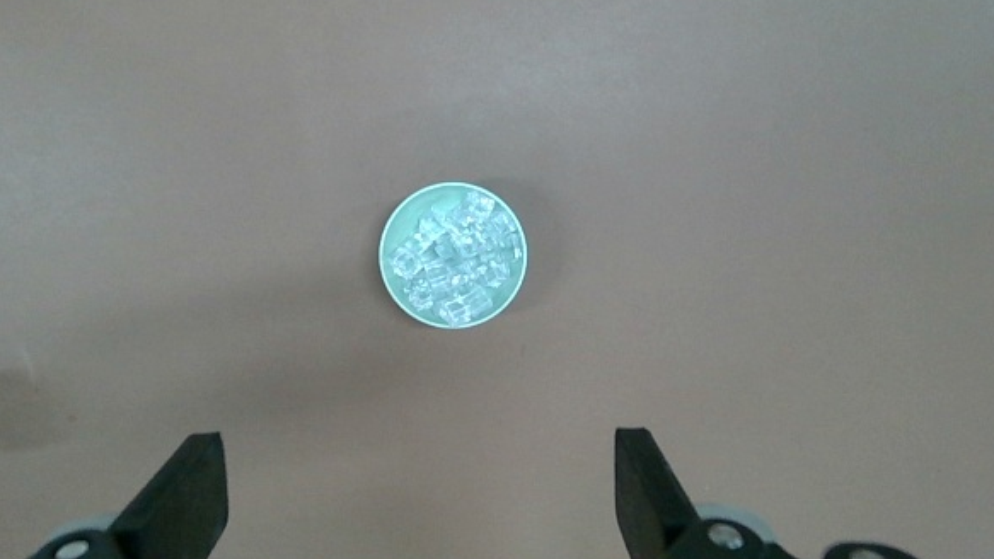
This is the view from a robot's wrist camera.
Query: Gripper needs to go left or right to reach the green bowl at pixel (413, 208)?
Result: Left.
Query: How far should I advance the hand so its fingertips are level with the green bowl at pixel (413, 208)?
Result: ~0.444 m.
